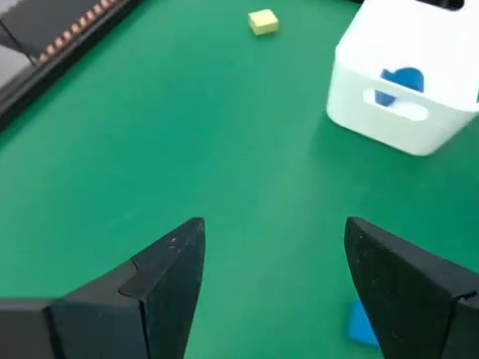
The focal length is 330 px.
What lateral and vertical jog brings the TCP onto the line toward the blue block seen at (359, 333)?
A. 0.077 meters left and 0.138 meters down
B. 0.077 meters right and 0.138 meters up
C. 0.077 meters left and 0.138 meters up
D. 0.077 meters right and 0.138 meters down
D
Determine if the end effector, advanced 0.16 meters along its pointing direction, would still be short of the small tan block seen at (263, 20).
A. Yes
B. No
A
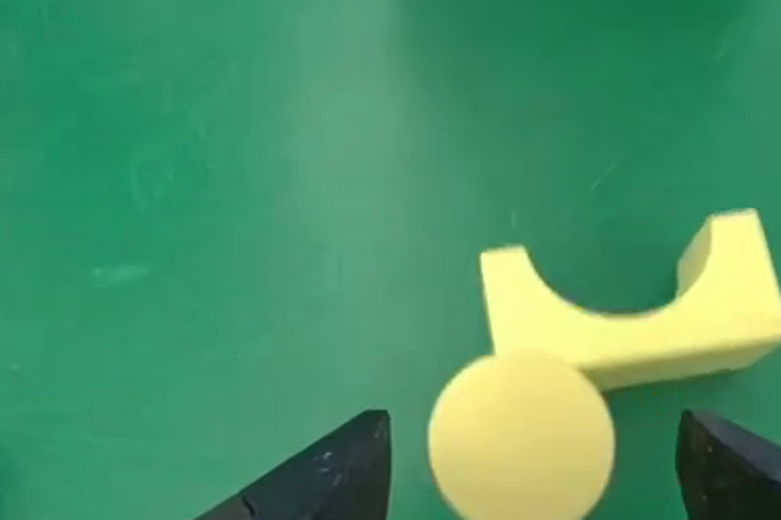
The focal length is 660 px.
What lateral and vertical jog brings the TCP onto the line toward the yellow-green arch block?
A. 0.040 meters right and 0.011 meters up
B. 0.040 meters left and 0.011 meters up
A
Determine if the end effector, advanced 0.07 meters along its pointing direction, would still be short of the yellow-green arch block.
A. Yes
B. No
B
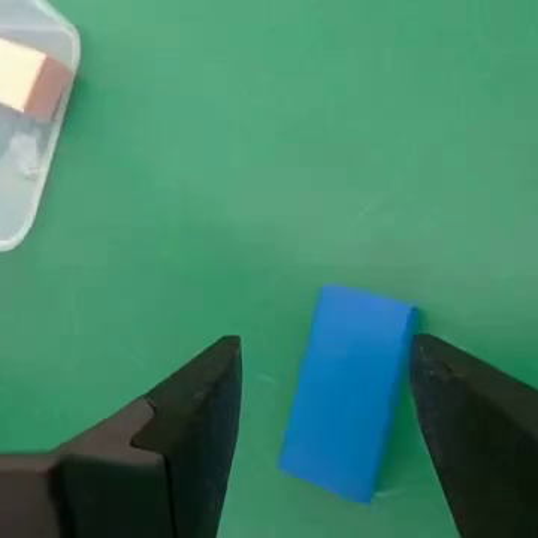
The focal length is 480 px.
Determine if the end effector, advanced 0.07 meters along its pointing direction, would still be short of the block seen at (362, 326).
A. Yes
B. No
B
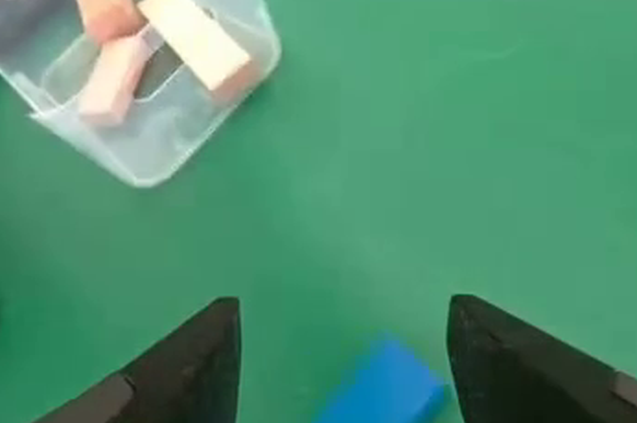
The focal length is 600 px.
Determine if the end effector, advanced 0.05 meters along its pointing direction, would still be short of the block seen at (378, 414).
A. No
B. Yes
B
